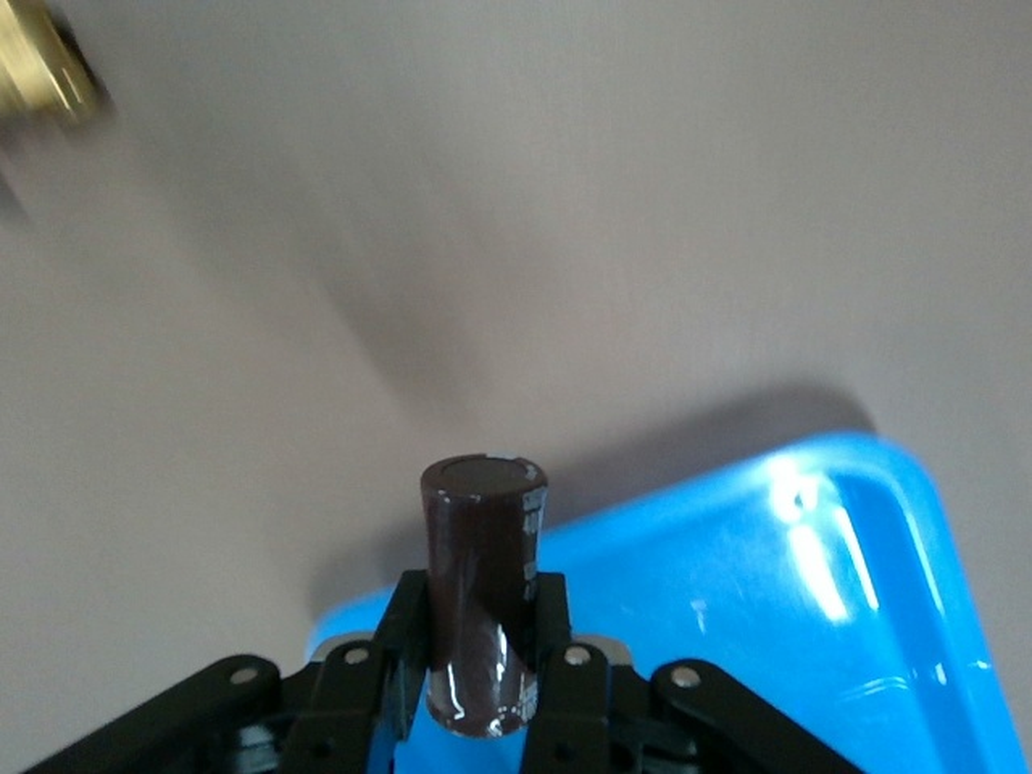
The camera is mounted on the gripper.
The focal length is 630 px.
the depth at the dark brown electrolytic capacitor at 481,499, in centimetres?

12.9

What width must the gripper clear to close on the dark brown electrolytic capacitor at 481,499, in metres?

0.023

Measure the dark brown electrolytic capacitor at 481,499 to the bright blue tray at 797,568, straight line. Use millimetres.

193

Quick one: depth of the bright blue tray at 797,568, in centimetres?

26.5

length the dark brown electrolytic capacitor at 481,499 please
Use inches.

2.5

